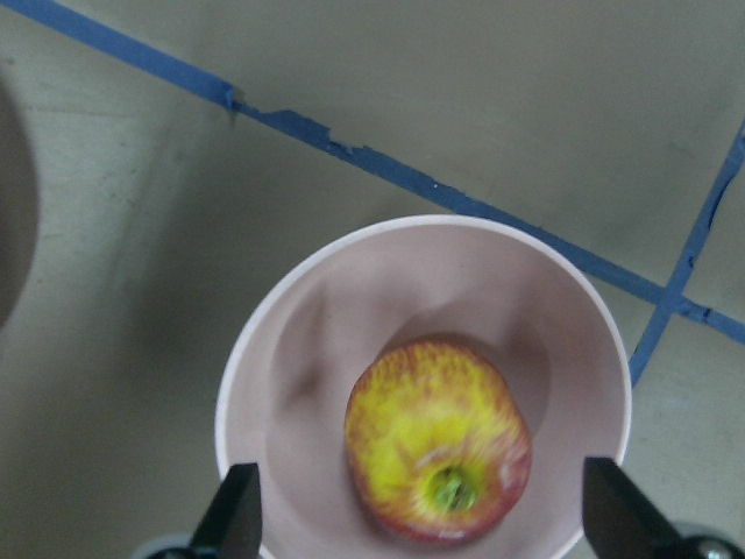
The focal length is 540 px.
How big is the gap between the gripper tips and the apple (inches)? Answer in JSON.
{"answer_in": 1.4}
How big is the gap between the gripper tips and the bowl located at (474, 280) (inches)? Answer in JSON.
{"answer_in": 4.1}
